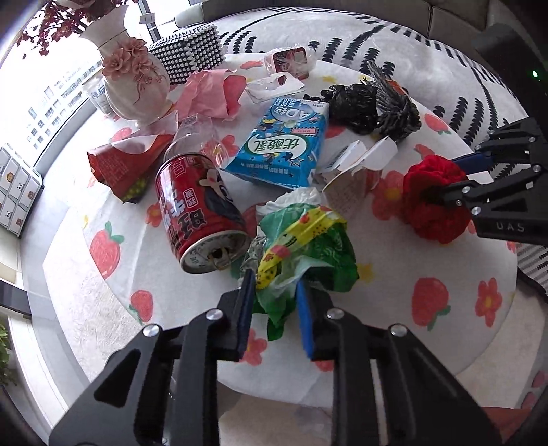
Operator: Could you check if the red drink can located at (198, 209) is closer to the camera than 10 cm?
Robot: nope
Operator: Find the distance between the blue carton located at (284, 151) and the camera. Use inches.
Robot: Roughly 7.1 in.
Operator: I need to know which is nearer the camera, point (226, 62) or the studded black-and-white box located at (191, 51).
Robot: Looks like the studded black-and-white box located at (191, 51).
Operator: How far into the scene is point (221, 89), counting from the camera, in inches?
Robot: 8.4 in from the camera.
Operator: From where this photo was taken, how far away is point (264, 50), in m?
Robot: Approximately 0.431 m.
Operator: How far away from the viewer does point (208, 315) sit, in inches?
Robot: Roughly 3.0 in.
